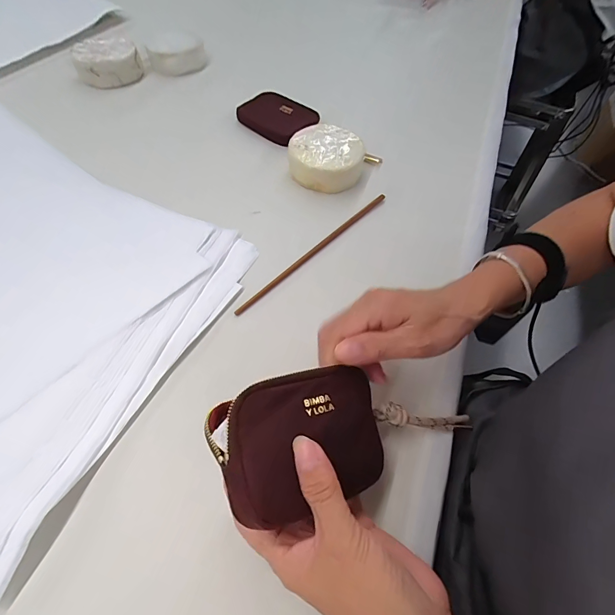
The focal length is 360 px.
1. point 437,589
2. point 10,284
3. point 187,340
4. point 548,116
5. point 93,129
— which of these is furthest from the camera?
point 548,116

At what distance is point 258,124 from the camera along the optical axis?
518mm

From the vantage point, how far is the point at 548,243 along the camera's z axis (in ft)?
1.009

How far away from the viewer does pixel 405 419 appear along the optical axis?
27.9 centimetres

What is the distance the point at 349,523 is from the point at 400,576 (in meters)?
0.035

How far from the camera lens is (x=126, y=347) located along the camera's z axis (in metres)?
0.317

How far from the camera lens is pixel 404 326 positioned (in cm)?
25.2

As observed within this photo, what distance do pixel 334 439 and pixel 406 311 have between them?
10.1cm

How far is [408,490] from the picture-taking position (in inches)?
11.88

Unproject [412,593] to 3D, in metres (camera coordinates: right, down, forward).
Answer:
(0.053, 0.144, 0.180)

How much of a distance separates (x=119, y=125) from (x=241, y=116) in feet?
0.946

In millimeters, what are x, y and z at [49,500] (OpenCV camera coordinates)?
(-180, 134, 249)

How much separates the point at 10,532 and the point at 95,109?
2.151ft

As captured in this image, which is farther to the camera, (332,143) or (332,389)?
(332,143)

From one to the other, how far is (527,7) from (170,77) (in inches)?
45.11

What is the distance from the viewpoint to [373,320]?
0.256m

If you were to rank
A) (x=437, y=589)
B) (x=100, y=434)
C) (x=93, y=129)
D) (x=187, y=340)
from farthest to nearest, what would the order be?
(x=93, y=129)
(x=187, y=340)
(x=100, y=434)
(x=437, y=589)

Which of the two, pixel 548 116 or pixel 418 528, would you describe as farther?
pixel 548 116

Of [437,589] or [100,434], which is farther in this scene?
[100,434]

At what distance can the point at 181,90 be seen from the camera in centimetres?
65.2

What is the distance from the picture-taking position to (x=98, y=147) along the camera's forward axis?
26.08 inches

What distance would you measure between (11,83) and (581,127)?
4.834ft

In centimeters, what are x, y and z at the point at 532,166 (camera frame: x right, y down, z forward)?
(81.9, -51.5, 130.3)
